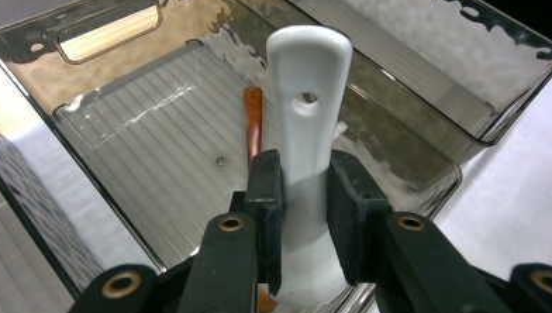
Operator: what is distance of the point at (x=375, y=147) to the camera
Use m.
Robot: About 0.222 m from the camera.
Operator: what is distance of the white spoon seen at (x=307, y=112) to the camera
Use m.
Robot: About 0.090 m from the camera.
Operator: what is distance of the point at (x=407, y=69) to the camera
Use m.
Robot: About 0.325 m from the camera.
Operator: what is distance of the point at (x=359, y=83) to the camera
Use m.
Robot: About 0.222 m from the camera.
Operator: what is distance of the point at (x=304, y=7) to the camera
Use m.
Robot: About 0.357 m from the camera.
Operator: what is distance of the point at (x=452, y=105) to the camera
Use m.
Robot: About 0.306 m from the camera.
